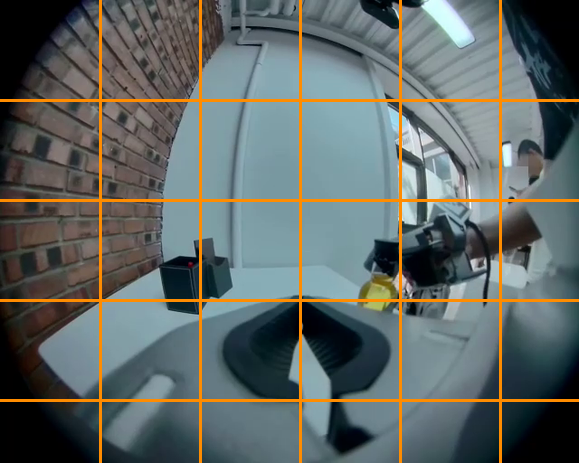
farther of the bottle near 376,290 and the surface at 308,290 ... The surface at 308,290
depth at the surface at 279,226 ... 63.0 cm
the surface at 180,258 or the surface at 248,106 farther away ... The surface at 248,106
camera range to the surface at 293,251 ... 65.0 cm
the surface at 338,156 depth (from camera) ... 67.0 cm
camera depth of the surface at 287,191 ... 62.6 cm
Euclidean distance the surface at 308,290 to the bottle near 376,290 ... 29.2 cm
